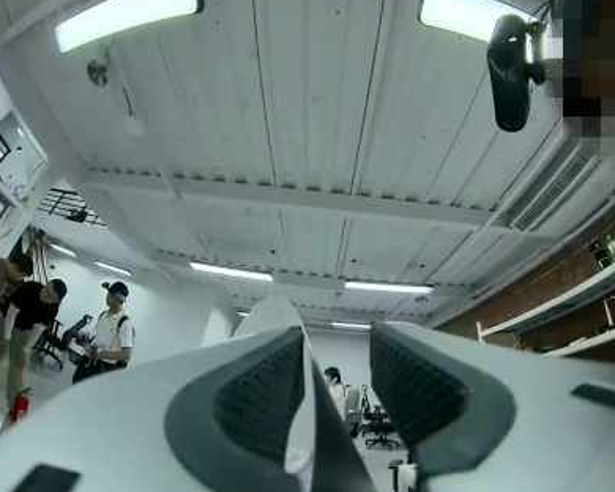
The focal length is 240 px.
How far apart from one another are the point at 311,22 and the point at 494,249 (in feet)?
11.40

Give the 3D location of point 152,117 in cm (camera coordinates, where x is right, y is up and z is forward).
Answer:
(-144.0, 109.9, 181.9)

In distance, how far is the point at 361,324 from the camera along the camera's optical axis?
5.30 metres

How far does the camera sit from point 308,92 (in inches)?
57.72

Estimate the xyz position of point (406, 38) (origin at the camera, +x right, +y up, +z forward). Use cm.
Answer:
(55.6, 121.0, 101.9)

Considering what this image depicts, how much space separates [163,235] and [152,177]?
5.233 ft

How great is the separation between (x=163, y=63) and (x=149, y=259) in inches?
149.06

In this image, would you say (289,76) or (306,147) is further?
(306,147)

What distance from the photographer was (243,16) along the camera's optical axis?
105.3cm

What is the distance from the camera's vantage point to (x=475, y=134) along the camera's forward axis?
57.79 inches

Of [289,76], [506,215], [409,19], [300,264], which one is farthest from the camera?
[300,264]

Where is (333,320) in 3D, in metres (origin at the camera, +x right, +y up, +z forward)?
(0.556, -1.685, 5.346)

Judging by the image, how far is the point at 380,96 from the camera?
1.40m

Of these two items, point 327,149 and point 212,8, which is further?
point 327,149

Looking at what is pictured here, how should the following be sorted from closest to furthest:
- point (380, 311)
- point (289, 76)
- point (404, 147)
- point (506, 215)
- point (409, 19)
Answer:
point (409, 19) < point (289, 76) < point (404, 147) < point (506, 215) < point (380, 311)

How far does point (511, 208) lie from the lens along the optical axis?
2.08m

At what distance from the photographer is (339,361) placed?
5.09m

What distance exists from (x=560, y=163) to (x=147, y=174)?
4.25 meters

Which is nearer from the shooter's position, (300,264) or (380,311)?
(300,264)

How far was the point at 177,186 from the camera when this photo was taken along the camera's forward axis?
2399 millimetres

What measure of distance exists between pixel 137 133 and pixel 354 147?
1758mm

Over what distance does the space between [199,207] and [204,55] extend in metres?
1.93

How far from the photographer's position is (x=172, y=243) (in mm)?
4040
